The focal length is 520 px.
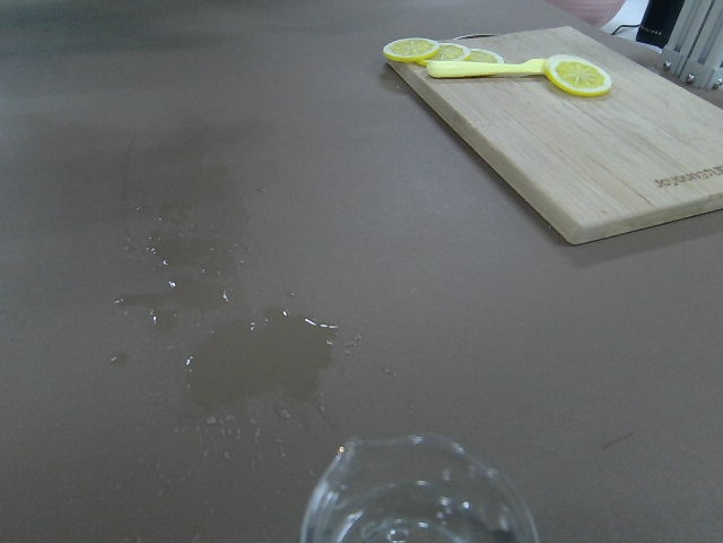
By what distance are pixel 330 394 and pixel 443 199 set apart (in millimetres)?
184

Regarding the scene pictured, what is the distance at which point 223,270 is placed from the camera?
1.039 feet

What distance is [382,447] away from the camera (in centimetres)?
23.2

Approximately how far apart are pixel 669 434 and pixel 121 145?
420 mm

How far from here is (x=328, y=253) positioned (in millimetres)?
332

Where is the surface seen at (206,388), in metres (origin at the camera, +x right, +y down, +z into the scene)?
(-0.076, 0.058, 0.255)

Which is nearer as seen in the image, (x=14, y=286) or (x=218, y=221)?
(x=14, y=286)

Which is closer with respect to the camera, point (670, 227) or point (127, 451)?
point (127, 451)

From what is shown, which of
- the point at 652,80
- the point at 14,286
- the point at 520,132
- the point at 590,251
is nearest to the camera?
the point at 14,286

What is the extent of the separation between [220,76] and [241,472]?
420 millimetres

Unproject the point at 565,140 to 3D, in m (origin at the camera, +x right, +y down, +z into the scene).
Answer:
(0.161, -0.102, 0.415)

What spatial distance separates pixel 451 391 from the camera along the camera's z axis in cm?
25.9

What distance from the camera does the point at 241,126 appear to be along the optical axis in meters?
0.450

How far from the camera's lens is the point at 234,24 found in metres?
0.641

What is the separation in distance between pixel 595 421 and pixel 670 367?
61mm

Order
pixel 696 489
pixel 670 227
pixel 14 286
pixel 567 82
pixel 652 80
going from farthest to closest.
pixel 652 80
pixel 567 82
pixel 670 227
pixel 14 286
pixel 696 489

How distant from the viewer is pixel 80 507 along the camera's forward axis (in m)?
0.211

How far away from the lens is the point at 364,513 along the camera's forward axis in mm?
201

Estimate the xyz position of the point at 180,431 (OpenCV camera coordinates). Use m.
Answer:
(-0.083, 0.074, 0.238)

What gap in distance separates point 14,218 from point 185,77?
242mm

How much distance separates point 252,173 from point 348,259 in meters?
0.122

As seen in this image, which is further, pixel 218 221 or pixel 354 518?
pixel 218 221

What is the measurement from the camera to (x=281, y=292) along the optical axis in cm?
30.5
